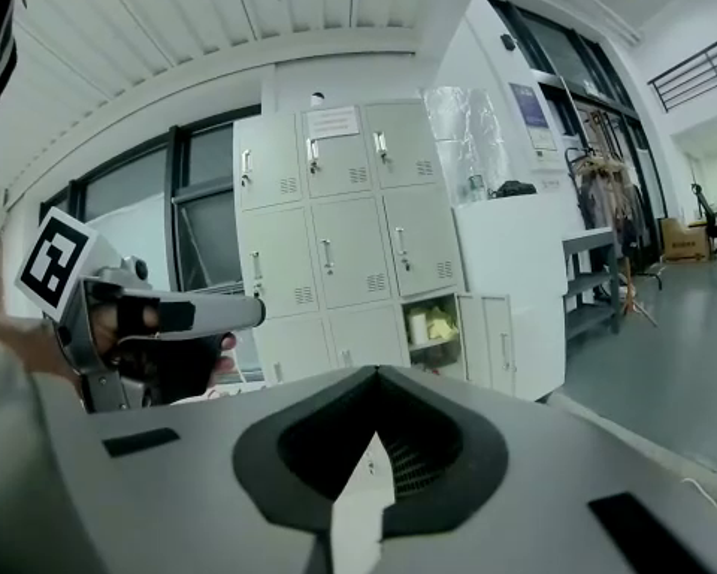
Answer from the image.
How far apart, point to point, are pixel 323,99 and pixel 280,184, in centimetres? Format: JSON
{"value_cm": 48.0}
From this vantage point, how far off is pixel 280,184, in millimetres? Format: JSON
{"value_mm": 853}
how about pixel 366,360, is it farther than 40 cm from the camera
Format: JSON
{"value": true}
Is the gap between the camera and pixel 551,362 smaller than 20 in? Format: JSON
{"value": false}
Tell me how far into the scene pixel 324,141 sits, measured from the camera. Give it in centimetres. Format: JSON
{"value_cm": 84.1}
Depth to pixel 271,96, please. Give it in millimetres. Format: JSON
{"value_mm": 1252}
